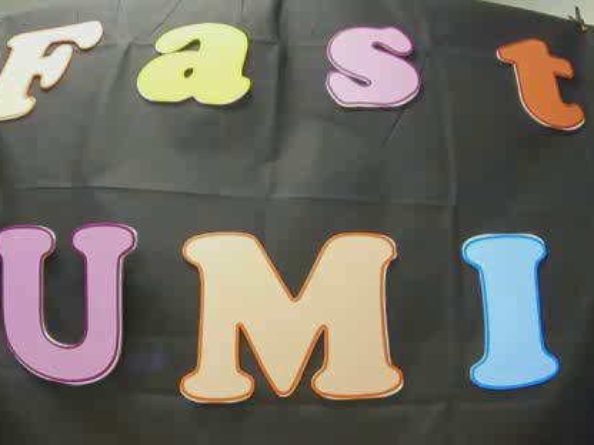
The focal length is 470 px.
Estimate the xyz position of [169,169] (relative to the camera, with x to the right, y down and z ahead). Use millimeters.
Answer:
(-221, -109, 771)

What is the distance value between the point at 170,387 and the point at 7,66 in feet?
2.951

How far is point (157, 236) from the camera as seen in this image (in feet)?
2.375

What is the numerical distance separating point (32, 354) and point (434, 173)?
2.608ft

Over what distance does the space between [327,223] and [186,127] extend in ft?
1.072

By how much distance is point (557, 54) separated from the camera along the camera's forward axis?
0.858 m

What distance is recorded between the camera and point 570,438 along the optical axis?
0.620 metres

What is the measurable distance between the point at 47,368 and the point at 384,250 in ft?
2.019

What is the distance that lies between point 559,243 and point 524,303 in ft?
0.473

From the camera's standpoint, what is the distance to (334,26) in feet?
2.904

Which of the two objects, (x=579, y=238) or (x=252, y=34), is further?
(x=252, y=34)

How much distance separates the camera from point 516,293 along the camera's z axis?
0.691 meters

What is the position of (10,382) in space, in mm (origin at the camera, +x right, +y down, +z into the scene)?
(-525, 317, 666)

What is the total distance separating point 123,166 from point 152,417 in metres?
0.494

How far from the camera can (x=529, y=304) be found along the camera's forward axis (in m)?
0.686

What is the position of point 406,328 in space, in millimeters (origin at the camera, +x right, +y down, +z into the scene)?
(172, 185, 679)

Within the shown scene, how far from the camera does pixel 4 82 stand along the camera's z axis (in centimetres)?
85.5

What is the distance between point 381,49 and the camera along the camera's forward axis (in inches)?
34.13

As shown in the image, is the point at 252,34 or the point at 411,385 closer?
the point at 411,385

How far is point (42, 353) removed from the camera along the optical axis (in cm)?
67.2
